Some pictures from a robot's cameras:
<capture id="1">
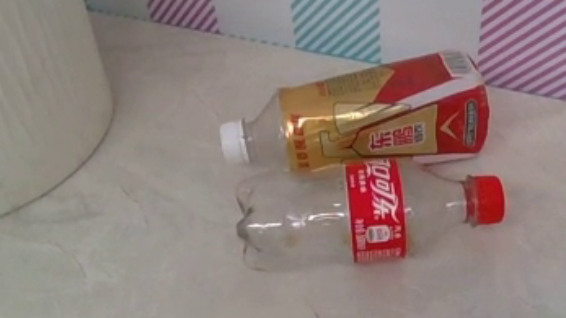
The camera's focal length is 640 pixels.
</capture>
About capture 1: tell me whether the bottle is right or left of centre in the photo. right
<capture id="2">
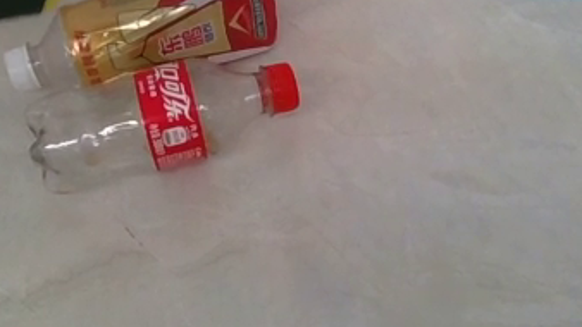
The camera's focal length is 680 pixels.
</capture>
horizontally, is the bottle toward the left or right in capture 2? left
